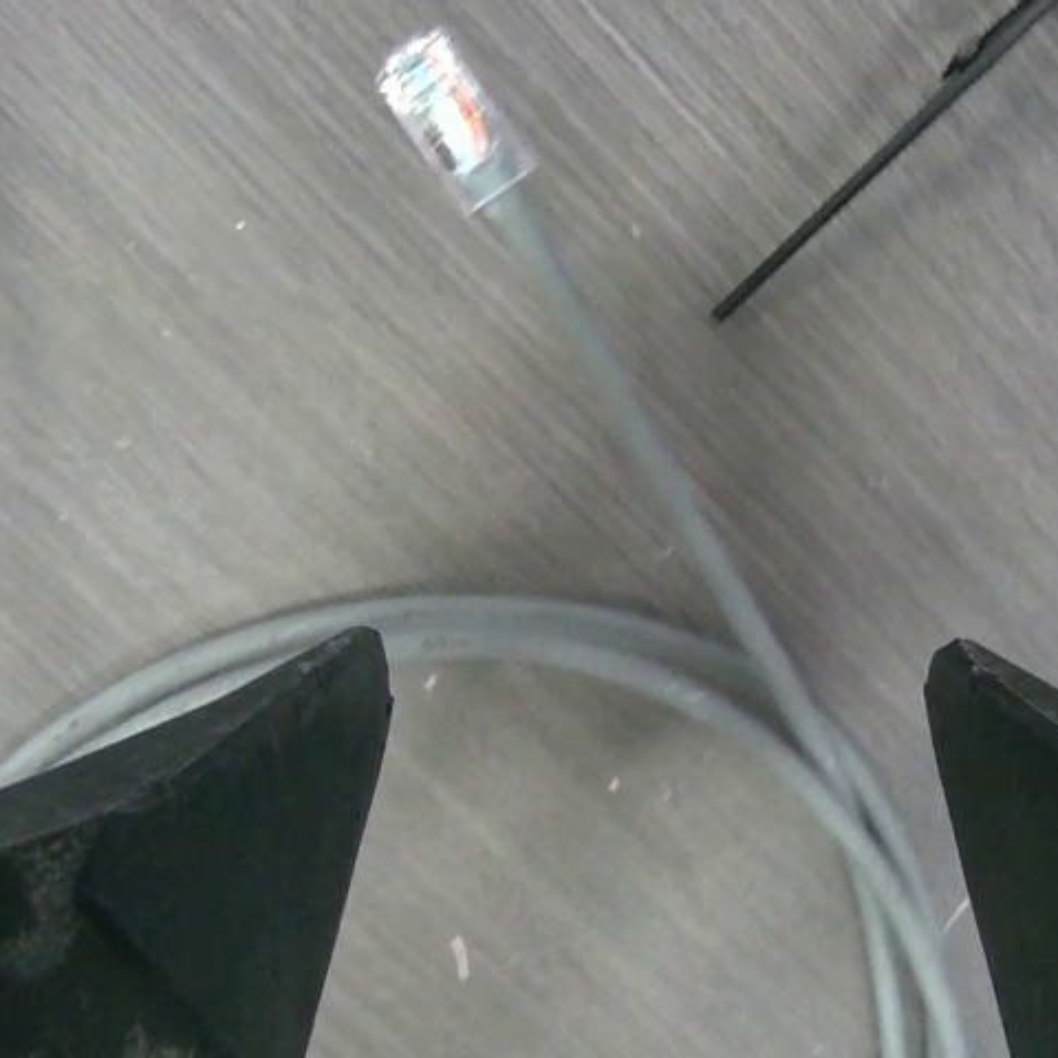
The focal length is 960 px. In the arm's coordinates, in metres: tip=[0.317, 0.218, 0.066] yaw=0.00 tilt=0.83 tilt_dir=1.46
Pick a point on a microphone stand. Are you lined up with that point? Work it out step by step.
Microphone stand: pixel (854, 188)
Spot straight below the gripper: (630, 613)
Offset right in the picture ~ 0.042 m
Offset up in the picture ~ 0.083 m
Picture right, in the arm's axes = (cos(yaw), sin(yaw)) = (cos(0.00), sin(0.00)) = (1.000, 0.000)
Picture up, in the arm's axes = (-sin(yaw), cos(yaw)) = (0.000, 1.000)
Move = offset right * picture right + offset up * picture up = 0.042 * (1.000, 0.000) + 0.083 * (0.000, 1.000) = (0.042, 0.083) m
New position = tip + move = (0.317, 0.218) + (0.042, 0.083) = (0.359, 0.301) m
Distance to move = sqrt(0.042**2 + 0.083**2) = 0.093 m
Lined up (within 0.02 m)? 0.093 >= 0.02, so no
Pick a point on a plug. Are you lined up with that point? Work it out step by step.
Plug: pixel (452, 115)
Spot straight below the gripper: (630, 613)
Offset right in the picture ~ -0.035 m
Offset up in the picture ~ 0.100 m
Picture right, in the arm's axes = (cos(yaw), sin(yaw)) = (cos(0.00), sin(0.00)) = (1.000, 0.000)
Picture up, in the arm's axes = (-sin(yaw), cos(yaw)) = (0.000, 1.000)
Move = offset right * picture right + offset up * picture up = -0.035 * (1.000, 0.000) + 0.100 * (0.000, 1.000) = (-0.035, 0.100) m
New position = tip + move = (0.317, 0.218) + (-0.035, 0.100) = (0.282, 0.318) m
Distance to move = sqrt((-0.035)**2 + 0.100**2) = 0.106 m
Lined up (within 0.02 m)? 0.106 >= 0.02, so no
